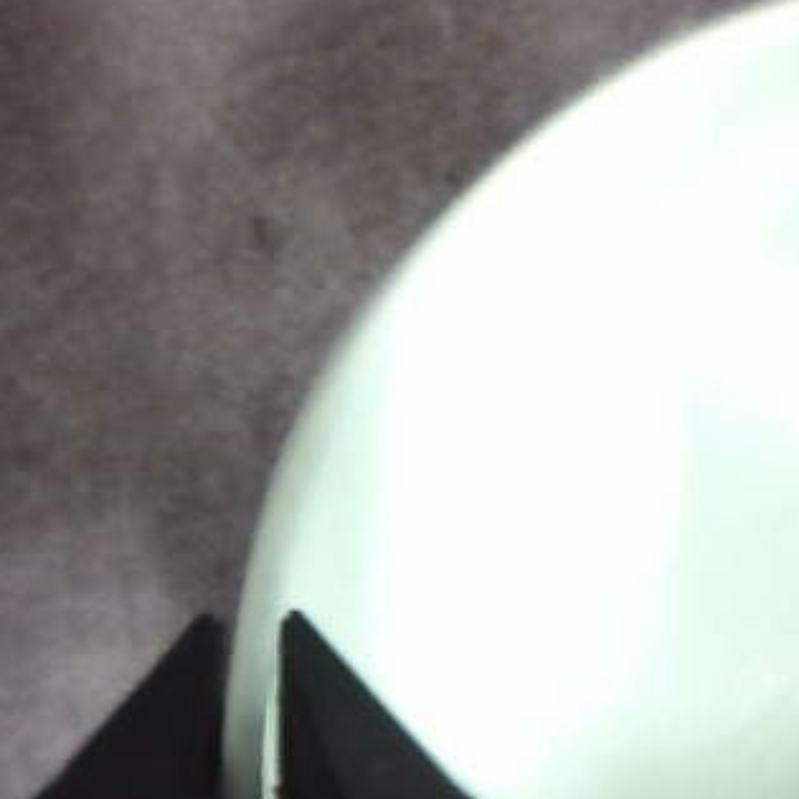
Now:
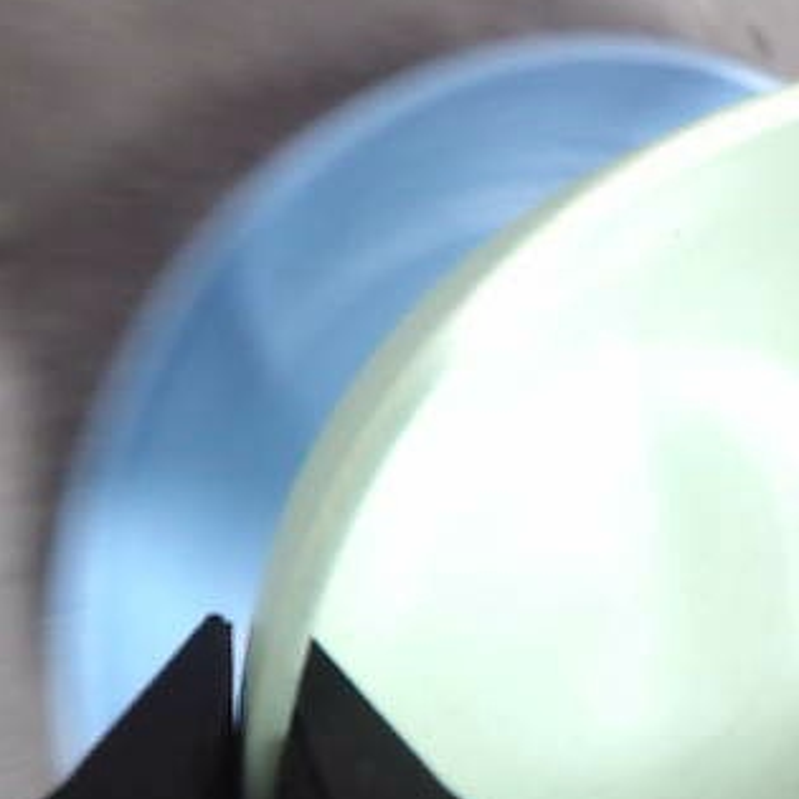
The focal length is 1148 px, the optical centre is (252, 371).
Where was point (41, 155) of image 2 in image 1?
out of view
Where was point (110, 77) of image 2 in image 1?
out of view
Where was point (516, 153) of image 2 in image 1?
out of view
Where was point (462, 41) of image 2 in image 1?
out of view
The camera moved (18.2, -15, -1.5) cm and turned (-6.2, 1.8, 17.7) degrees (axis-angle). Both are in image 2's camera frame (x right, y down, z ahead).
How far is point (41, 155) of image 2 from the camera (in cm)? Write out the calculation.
Same point in image 1: out of view, so can't triangulate
Estimated depth ~ 20.5 cm
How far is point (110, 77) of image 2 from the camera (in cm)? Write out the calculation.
Same point in image 1: out of view, so can't triangulate
Estimated depth ~ 20.8 cm
